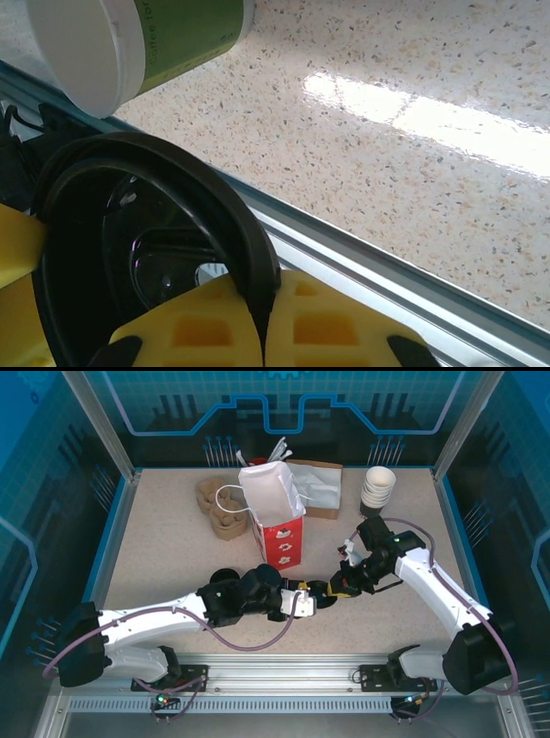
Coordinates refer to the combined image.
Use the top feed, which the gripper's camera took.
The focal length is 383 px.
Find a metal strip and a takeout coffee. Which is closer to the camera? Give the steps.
Metal strip: at (383, 273), depth ≈ 26.4 cm
Takeout coffee: at (154, 5), depth ≈ 17.9 cm
Compare the depths: 17.9 < 26.4
Closer: takeout coffee
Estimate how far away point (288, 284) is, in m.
0.08
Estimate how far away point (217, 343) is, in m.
0.07
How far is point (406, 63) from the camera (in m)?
0.20
